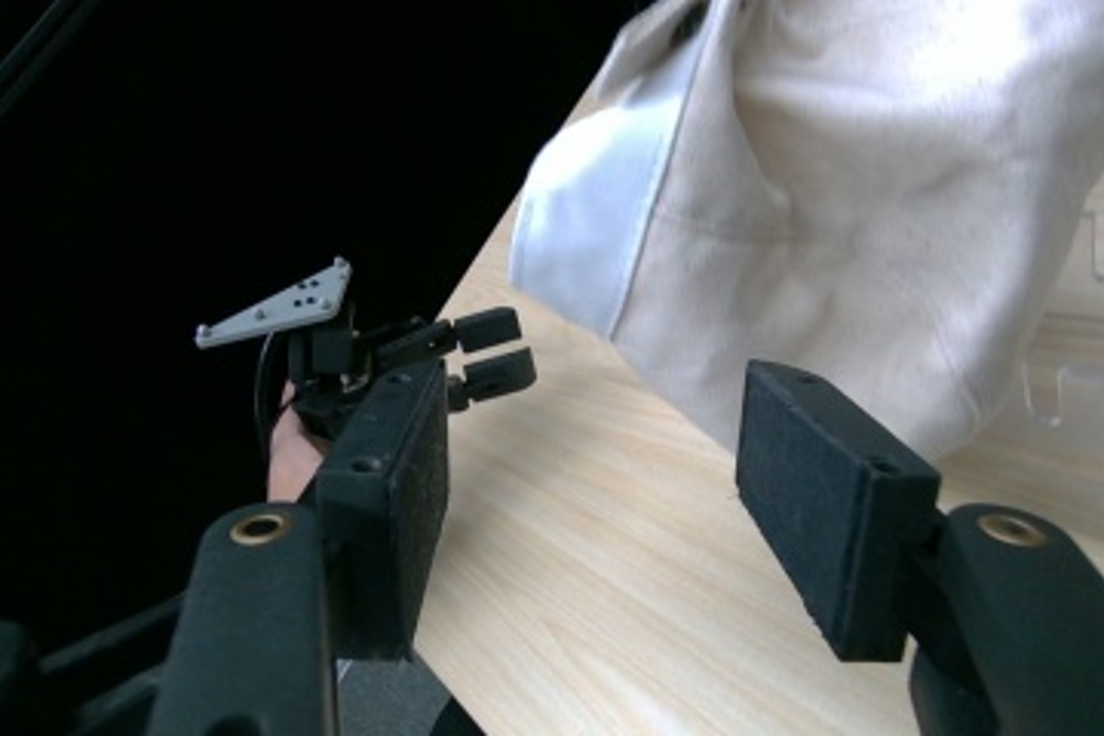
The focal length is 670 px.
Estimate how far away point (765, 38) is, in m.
0.149
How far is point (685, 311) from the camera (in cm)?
16.0
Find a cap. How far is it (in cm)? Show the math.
Position in the image: (875, 200)
Edges: (516, 230), (1071, 230)
Size in the image = 1071 - 516 = 555 px
True size ≈ 12.0 cm
Depth = focal length * true size / size in the image = 670 * 12.0 / 555 = 14.5 cm
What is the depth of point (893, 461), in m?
0.074
